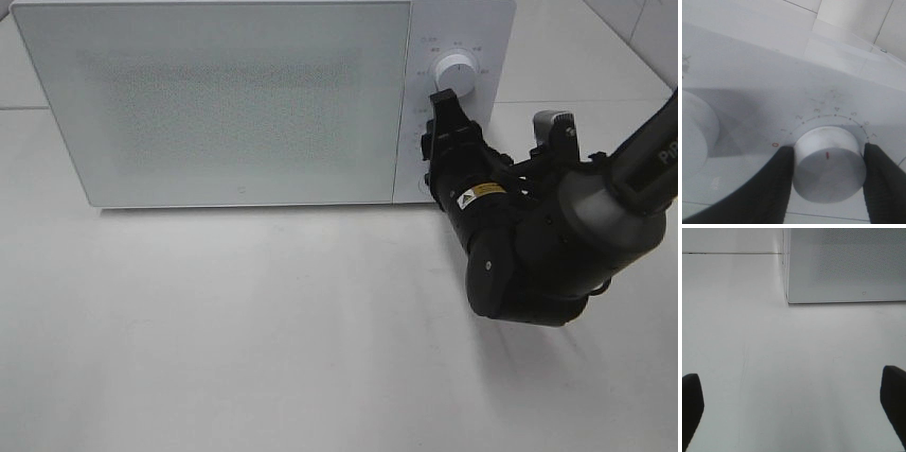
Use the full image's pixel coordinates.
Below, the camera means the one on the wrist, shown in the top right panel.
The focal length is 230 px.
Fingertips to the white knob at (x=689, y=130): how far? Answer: Approx. 2.5 inches
